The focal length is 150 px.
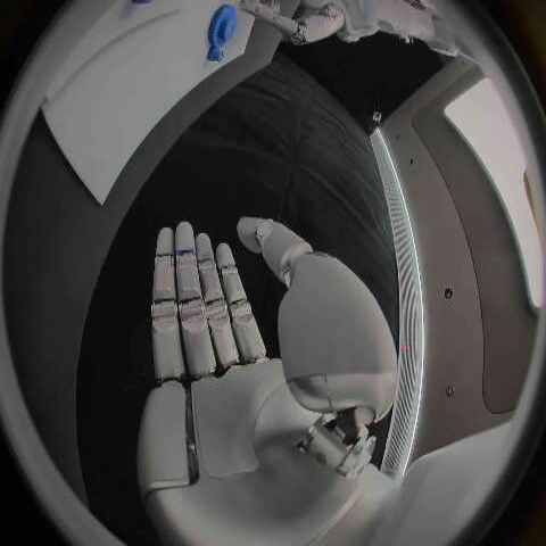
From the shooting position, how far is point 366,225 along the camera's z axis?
1138 mm

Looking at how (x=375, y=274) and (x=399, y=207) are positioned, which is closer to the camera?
(x=375, y=274)

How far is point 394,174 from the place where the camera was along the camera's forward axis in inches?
60.42

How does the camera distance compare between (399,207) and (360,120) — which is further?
(360,120)

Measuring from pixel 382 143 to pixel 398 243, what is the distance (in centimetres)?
159.5

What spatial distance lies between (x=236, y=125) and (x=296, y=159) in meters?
0.405

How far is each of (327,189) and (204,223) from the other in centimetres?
83.0

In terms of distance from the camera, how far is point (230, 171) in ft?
2.045

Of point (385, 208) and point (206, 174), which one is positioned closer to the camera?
point (206, 174)

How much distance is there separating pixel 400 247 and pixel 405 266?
20.2cm

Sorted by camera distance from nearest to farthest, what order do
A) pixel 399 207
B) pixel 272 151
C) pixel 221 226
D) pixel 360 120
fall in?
pixel 221 226
pixel 272 151
pixel 399 207
pixel 360 120

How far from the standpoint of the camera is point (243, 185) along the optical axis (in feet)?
2.109

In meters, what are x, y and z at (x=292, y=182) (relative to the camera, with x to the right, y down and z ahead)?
(0.135, -0.403, 0.799)

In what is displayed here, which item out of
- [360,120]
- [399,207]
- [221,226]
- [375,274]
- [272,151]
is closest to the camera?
[221,226]

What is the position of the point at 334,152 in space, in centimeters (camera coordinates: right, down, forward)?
(61.1, -88.1, 117.6)

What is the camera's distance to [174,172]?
48.7cm

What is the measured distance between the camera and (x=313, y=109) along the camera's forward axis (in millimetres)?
1239

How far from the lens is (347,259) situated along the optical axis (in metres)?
0.894

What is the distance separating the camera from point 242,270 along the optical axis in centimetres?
56.7

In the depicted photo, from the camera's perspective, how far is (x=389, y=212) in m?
1.528

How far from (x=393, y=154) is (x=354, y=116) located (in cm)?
102.6

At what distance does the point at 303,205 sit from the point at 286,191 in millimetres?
114

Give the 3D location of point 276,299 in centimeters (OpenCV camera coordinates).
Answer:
(3.3, 8.8, 61.0)
